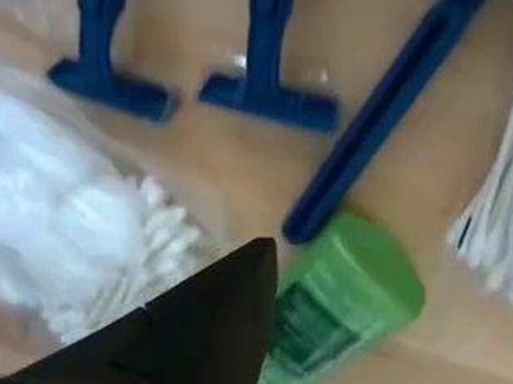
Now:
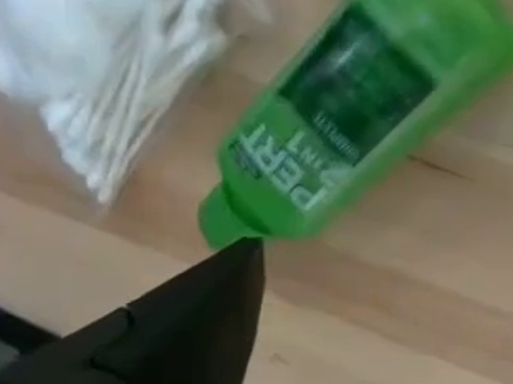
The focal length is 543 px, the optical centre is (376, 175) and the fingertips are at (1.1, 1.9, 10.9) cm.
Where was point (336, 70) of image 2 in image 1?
[287, 324]
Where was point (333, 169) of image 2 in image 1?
[288, 381]
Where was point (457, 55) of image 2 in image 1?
[372, 321]
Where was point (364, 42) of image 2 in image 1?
[307, 308]
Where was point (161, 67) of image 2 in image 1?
[142, 290]
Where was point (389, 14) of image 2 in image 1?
[323, 293]
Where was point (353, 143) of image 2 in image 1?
[301, 366]
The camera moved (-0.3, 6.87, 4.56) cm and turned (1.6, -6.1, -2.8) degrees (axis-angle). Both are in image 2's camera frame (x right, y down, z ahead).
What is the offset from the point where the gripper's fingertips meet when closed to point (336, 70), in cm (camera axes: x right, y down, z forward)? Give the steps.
Match in image 1: (287, 324)
Lens distortion: small
Corrected for the turn = (287, 324) rotated by (-1.6, 6.1, 2.8) degrees = (338, 335)
Shift in y = 335 − 70 = 265 px
Pixels from centre = 335 − 175 = 160 px
Depth = (focal length × move down − pixels from centre × move ahead) / shift = (543 × 6.87 − 160 × 4.56) / 265 = (3730.41 − 729.6) / 265 = 3000.81 / 265 = 11.3 cm
Right of the camera = (x − centre x) × depth / focal length = (336 − 376) × 11.3 / 543 = -0.8 cm
Down from the camera = (y − centre y) × depth / focal length = (70 − 175) × 11.3 / 543 = -2.2 cm
Offset = (right, down, depth) − fingertips = (-0.8, -2.2, 11.3) − (1.1, 1.9, 10.9) = (-1.9, -4.1, 0.4) cm
If I closed now, would that point be between the fingertips? no
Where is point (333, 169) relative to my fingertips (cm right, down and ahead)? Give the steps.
Match in image 1: (288, 381)
Lens distortion: small
Corrected for the turn = (288, 381) rotated by (-1.6, 6.1, 2.8) degrees = (336, 393)
Shift in y = 393 − 169 = 224 px
Pixels from centre = 393 − 175 = 218 px
Depth = (focal length × move down − pixels from centre × move ahead) / shift = (543 × 6.87 − 218 × 4.56) / 224 = (3730.41 − 994.08) / 224 = 2736.33 / 224 = 12.2 cm
Right of the camera = (x − centre x) × depth / focal length = (333 − 376) × 12.2 / 543 = -1.0 cm
Down from the camera = (y − centre y) × depth / focal length = (169 − 175) × 12.2 / 543 = -0.1 cm
Offset = (right, down, depth) − fingertips = (-1.0, -0.1, 12.2) − (1.1, 1.9, 10.9) = (-2.1, -2.0, 1.3) cm
If I closed now, would that point be between the fingertips? no
